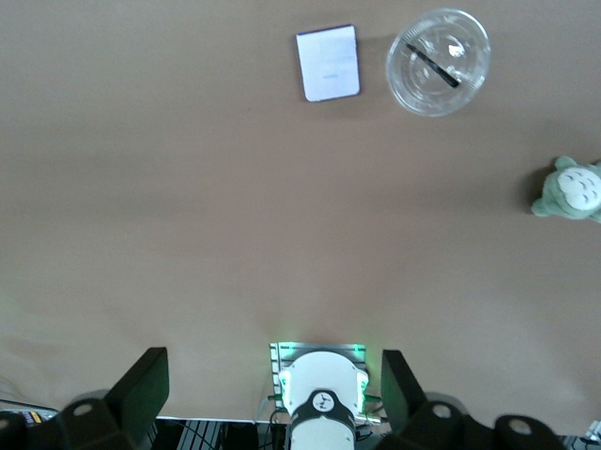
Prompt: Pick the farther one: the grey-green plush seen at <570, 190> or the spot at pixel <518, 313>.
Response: the spot at pixel <518, 313>

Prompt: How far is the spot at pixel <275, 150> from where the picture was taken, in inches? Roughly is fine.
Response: 22 in

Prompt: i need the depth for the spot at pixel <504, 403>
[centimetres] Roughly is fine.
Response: 79 cm

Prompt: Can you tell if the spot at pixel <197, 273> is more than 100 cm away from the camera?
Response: no

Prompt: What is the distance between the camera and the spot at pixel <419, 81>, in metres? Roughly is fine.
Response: 0.41 m

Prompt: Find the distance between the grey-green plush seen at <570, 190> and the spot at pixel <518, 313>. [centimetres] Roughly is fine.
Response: 28 cm

